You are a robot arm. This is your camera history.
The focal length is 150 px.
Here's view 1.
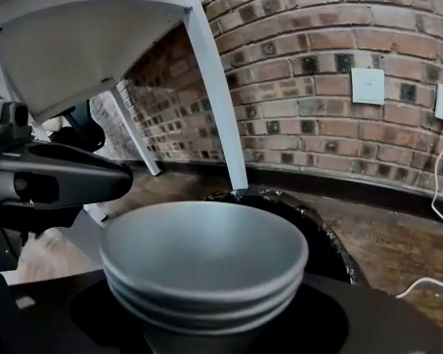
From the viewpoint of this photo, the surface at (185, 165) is 87 centimeters away.
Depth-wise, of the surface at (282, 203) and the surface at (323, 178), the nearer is the surface at (282, 203).
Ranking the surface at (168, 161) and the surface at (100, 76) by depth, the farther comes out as the surface at (168, 161).
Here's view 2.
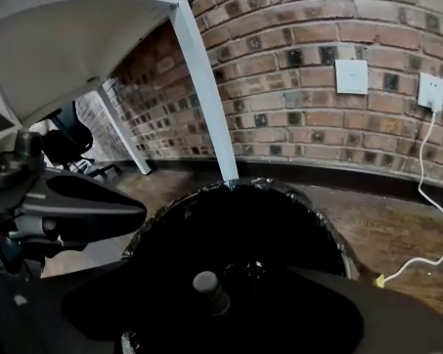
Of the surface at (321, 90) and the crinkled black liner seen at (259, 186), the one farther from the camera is the surface at (321, 90).
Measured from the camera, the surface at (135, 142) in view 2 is 96 centimeters away.
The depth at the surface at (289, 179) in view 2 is 56 centimeters.
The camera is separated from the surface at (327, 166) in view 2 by 46 centimeters.
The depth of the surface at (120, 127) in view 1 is 108 centimeters.
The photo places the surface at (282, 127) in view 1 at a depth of 46 centimeters.
